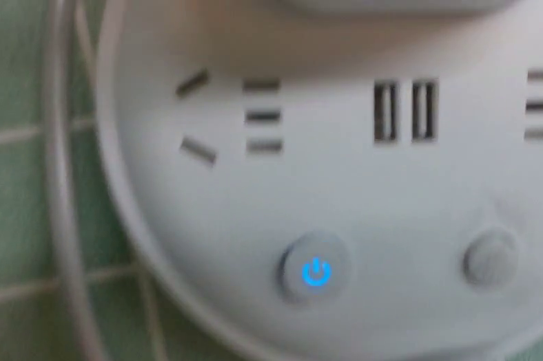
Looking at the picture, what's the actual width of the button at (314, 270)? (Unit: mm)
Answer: ~16 mm
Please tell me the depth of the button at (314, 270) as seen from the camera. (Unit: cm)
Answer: ~14.2 cm
